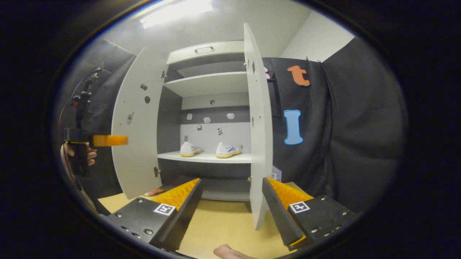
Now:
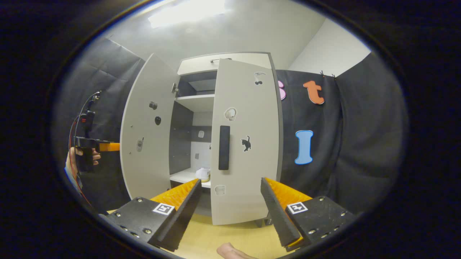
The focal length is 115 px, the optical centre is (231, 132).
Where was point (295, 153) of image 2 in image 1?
[284, 133]
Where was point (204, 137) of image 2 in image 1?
[192, 119]
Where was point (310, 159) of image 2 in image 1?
[301, 140]
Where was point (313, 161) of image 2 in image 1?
[304, 142]
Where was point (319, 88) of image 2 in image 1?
[304, 72]
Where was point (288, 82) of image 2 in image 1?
[272, 67]
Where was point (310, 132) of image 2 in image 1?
[298, 112]
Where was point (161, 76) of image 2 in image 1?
[152, 64]
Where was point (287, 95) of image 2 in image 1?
[272, 79]
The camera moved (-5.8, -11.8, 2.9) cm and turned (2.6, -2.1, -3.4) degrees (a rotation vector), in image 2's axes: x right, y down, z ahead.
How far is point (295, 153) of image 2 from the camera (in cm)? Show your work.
Match in image 1: (284, 133)
Lens distortion: too large to triangulate
Depth by eye ≈ 81.9 cm
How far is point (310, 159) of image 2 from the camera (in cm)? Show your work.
Match in image 1: (301, 140)
Lens distortion: too large to triangulate
Depth by eye ≈ 77.3 cm
